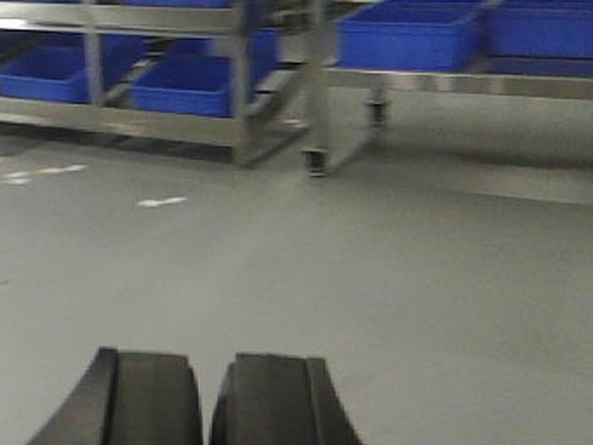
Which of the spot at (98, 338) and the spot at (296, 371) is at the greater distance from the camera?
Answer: spot at (98, 338)
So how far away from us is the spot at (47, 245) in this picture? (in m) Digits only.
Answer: 2.38
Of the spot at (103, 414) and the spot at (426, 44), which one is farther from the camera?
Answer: spot at (426, 44)
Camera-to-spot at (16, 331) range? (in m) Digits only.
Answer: 1.94
